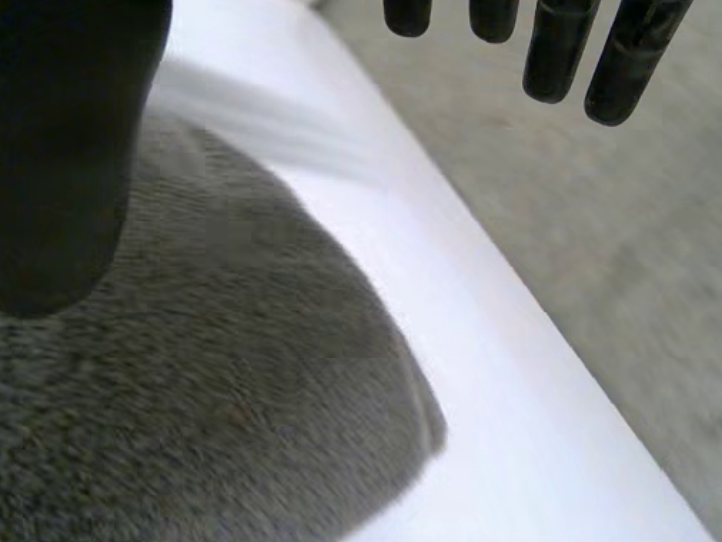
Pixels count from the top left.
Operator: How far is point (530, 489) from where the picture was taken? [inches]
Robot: 15.8
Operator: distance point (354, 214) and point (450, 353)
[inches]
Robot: 5.7
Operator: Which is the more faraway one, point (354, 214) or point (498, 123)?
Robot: point (498, 123)
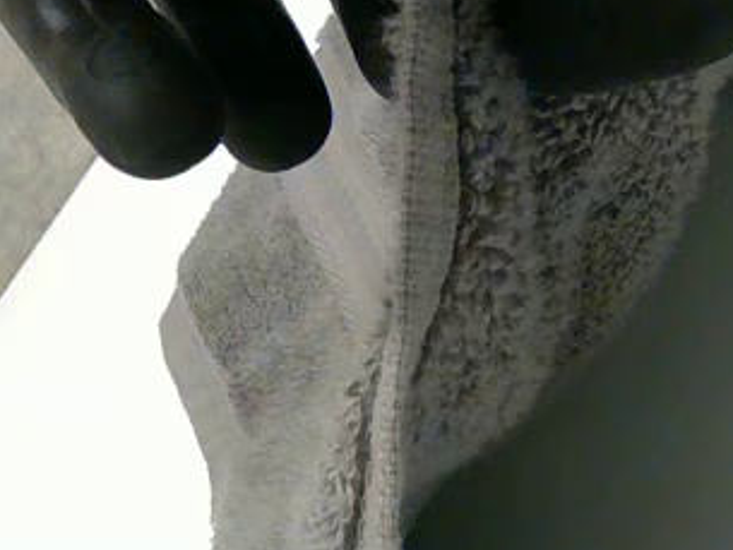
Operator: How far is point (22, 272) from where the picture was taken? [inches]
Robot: 27.9
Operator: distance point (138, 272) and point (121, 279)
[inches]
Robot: 0.8
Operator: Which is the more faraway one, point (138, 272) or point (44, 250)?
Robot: point (44, 250)
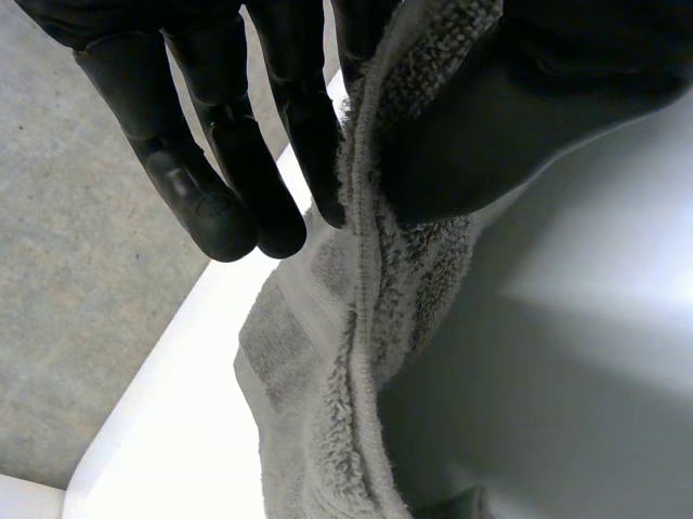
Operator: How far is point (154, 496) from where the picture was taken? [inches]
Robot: 16.0
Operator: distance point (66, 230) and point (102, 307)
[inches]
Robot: 4.9
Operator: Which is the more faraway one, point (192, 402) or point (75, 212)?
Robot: point (75, 212)
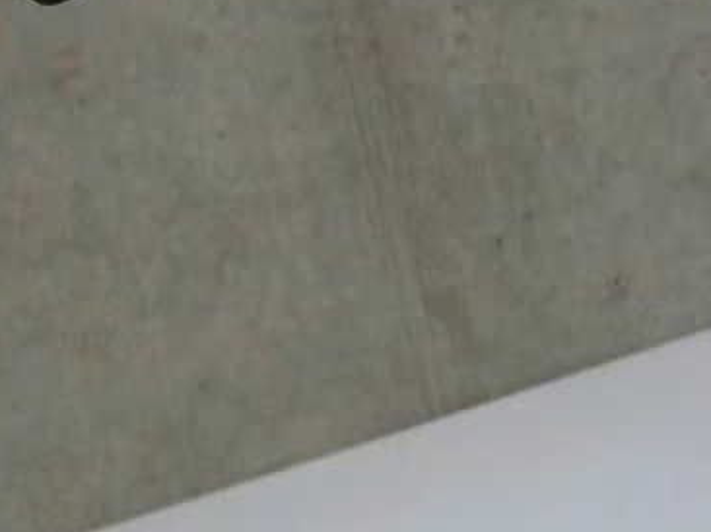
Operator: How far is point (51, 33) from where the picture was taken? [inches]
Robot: 25.4
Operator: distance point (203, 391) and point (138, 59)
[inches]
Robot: 12.1
